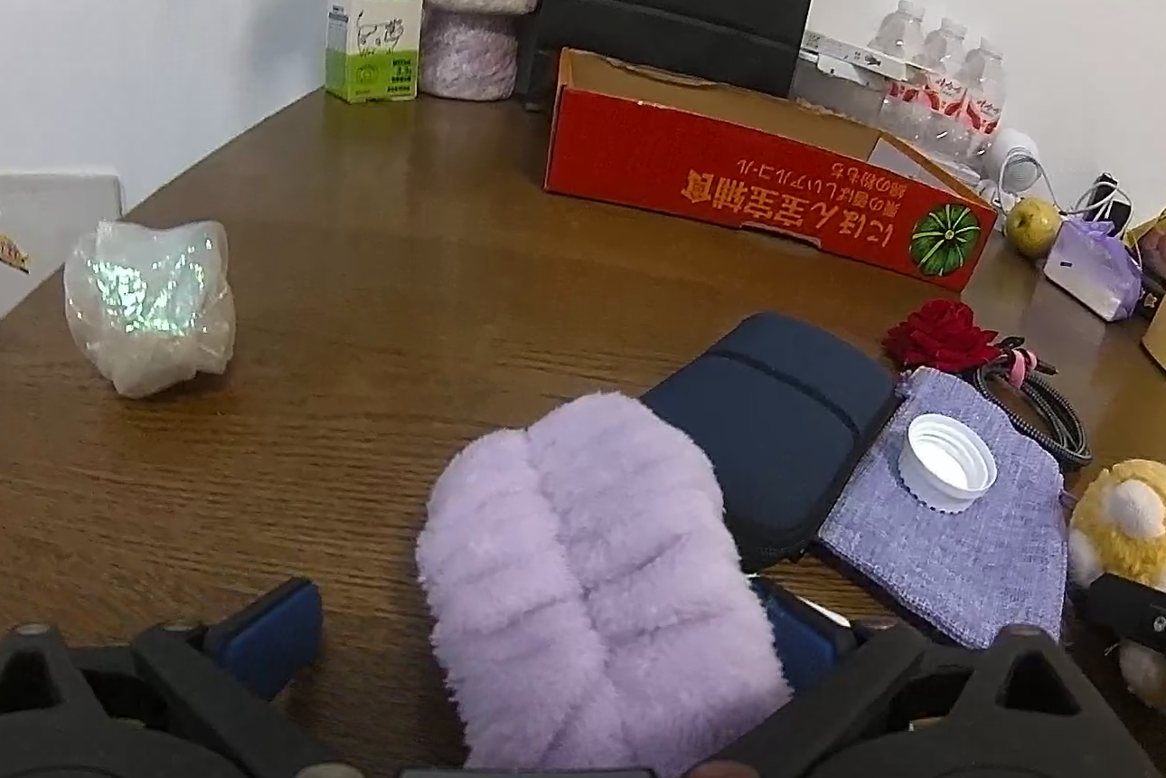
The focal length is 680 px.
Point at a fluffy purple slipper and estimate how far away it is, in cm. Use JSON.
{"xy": [597, 585], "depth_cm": 10.8}
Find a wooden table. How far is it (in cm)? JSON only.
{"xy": [398, 323], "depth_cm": 27.0}
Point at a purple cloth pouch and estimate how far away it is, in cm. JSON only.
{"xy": [958, 540], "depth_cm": 20.5}
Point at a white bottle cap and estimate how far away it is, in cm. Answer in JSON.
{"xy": [946, 456], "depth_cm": 21.9}
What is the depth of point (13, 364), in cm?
21.3
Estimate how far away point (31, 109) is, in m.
0.708
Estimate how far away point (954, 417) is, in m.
0.253
